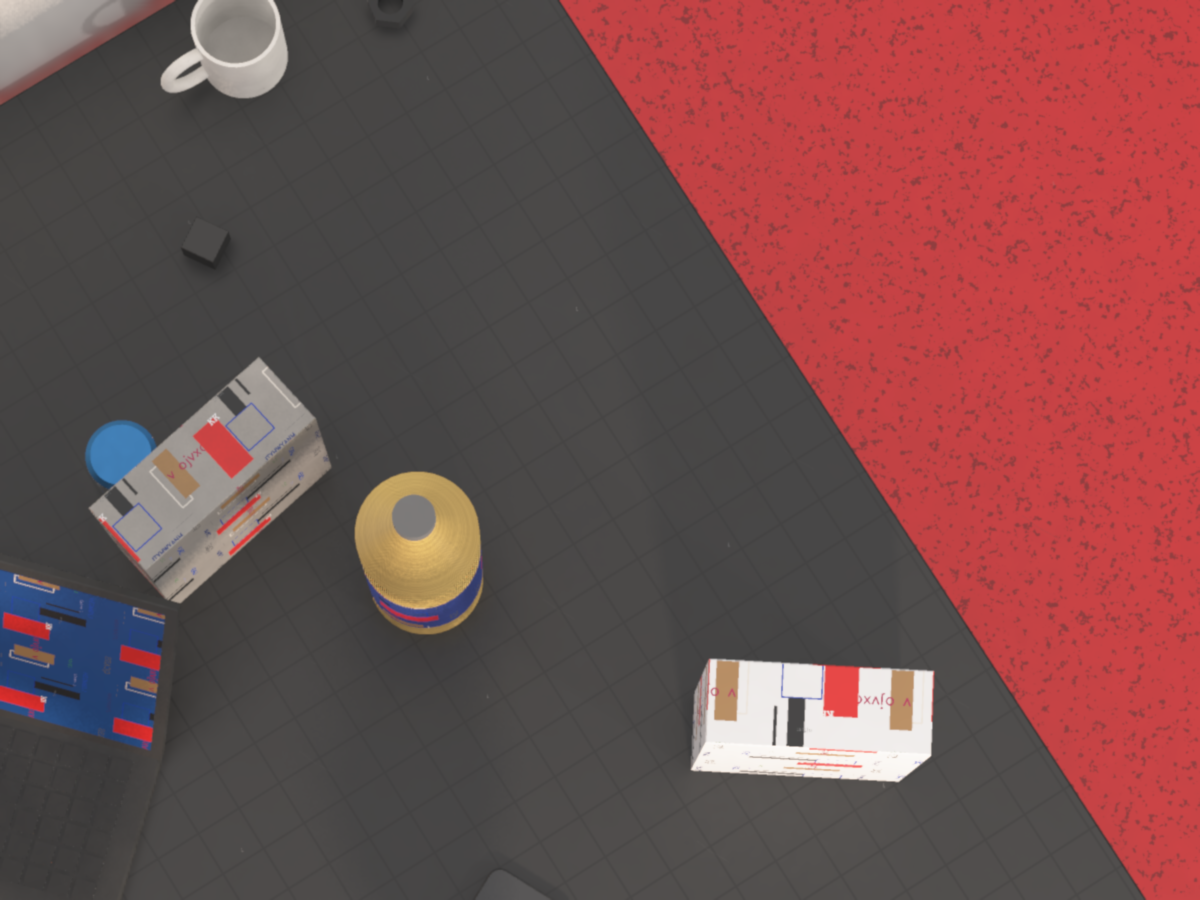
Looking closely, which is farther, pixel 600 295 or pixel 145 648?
pixel 600 295

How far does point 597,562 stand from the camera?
2801 mm

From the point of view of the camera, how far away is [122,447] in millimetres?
2673

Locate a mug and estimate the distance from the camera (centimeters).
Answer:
(233, 48), 286.1 centimeters

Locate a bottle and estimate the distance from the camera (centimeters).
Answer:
(420, 552), 252.0 centimeters

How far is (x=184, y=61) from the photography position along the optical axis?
2.78 m

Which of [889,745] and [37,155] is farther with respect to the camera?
[37,155]

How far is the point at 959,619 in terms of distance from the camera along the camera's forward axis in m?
2.80

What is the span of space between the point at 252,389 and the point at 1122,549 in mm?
1379

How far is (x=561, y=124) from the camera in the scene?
2.86 m

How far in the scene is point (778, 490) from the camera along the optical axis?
281.3 centimetres

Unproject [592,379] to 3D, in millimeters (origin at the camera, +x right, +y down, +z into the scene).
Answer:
(-6, -55, 2825)

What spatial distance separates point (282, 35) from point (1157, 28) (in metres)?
1.32

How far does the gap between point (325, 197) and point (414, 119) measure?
0.308 feet

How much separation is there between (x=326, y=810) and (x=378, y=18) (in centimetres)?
62.2

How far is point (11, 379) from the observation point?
281.6 centimetres

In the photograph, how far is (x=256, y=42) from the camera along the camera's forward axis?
286.2 cm

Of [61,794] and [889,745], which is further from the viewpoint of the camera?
[61,794]

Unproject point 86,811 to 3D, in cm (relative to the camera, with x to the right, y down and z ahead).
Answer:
(-38.9, 27.4, 274.7)
